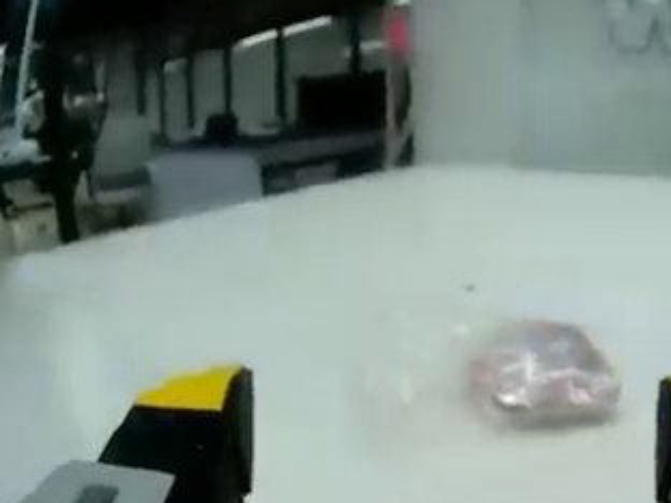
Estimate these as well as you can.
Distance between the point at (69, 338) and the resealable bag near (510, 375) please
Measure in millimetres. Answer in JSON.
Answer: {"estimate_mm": 300}
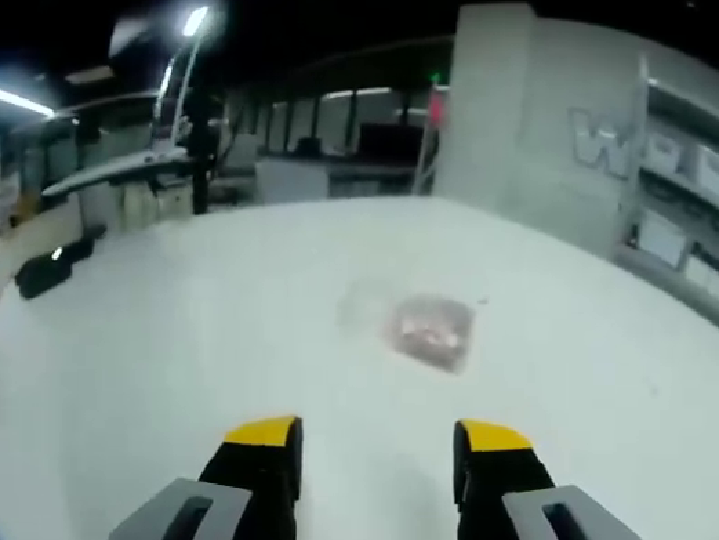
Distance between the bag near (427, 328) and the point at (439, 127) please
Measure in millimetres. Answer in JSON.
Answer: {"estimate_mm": 2531}
